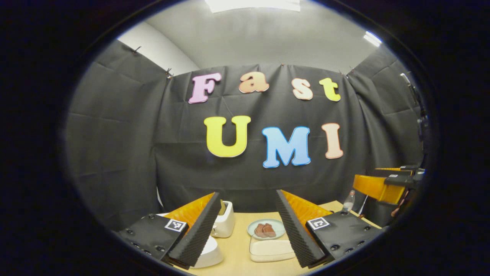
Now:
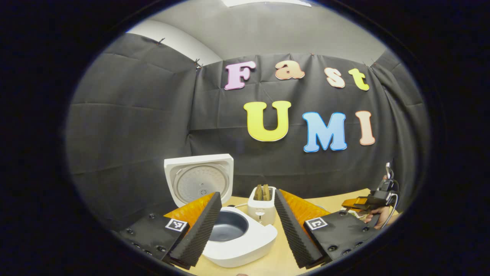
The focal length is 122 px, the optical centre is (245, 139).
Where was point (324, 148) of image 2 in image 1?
[285, 163]
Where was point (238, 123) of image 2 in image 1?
[198, 138]
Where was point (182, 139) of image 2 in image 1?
[147, 151]
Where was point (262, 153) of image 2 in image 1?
[222, 168]
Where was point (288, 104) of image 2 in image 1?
[248, 119]
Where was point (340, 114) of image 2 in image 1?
[304, 128]
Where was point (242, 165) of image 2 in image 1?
[204, 178]
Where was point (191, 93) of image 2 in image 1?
[159, 105]
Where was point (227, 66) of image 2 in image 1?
[194, 78]
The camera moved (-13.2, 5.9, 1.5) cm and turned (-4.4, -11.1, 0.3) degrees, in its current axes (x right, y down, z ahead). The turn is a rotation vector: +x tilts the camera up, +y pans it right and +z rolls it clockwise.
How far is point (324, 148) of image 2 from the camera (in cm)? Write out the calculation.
Match in image 1: (285, 163)
Lens distortion: too large to triangulate
Estimated depth: about 74.1 cm
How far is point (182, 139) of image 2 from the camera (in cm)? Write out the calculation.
Match in image 1: (147, 151)
Lens distortion: too large to triangulate
Estimated depth: about 96.0 cm
